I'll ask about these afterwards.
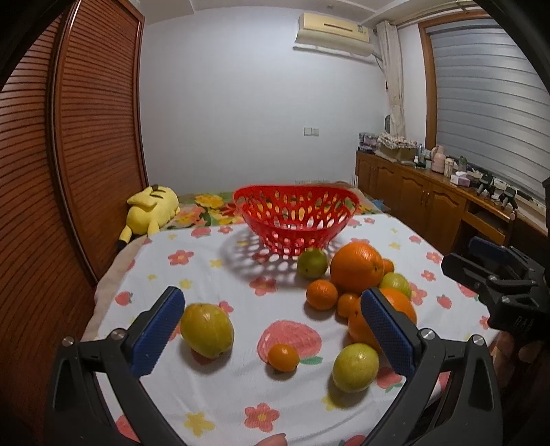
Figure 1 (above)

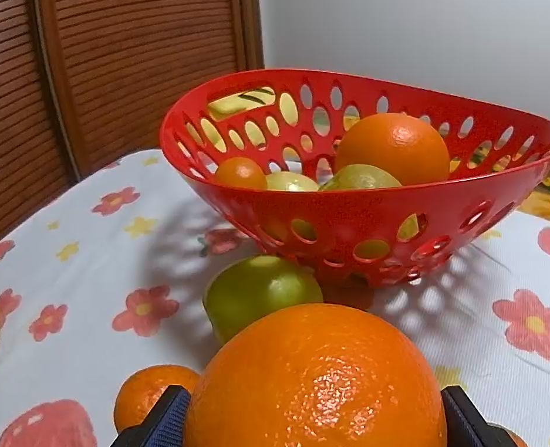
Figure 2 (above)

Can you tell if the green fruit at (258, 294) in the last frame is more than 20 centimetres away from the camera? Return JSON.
{"estimate": false}

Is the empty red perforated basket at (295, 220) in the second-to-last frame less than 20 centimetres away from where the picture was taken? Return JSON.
{"estimate": false}

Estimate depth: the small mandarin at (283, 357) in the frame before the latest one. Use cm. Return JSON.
{"estimate_cm": 19.0}

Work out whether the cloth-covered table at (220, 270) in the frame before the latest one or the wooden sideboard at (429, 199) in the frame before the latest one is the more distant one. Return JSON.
{"estimate": "wooden sideboard"}

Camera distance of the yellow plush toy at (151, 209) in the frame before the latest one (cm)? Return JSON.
{"estimate_cm": 90.2}

